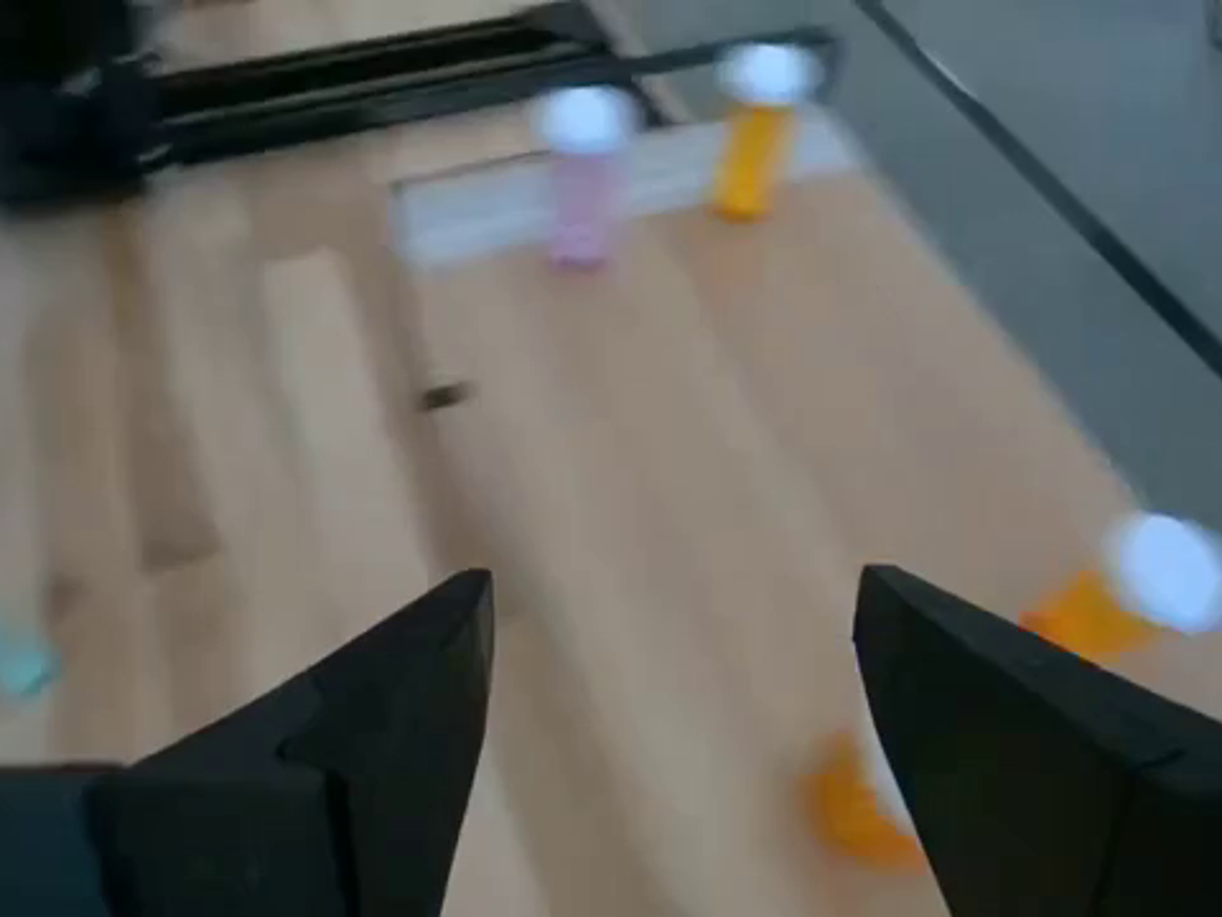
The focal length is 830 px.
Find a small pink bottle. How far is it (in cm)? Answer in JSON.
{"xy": [586, 115], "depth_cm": 26.4}
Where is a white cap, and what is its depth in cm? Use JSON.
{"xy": [1177, 574], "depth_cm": 19.0}
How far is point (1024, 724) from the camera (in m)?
0.070
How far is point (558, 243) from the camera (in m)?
0.307
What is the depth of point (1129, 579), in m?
0.191
